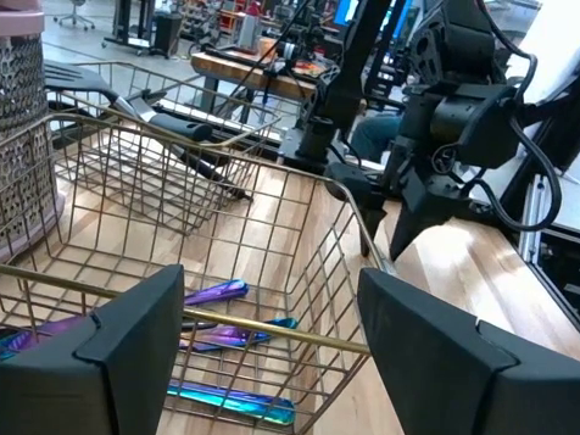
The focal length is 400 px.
the dark handle at (199, 132) sideways correction:
4.9cm left
the dark handle at (199, 132) approach depth from fingertips:
29.6cm
